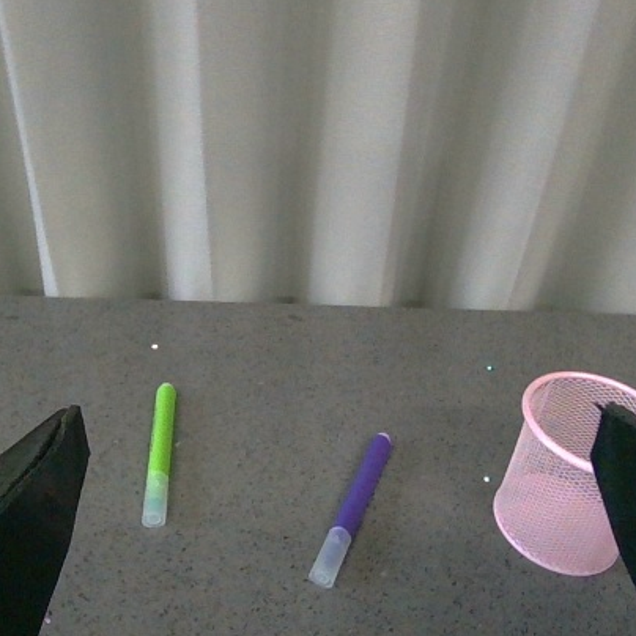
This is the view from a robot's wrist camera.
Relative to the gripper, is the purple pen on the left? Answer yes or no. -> No.
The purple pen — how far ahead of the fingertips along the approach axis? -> Roughly 194 mm.
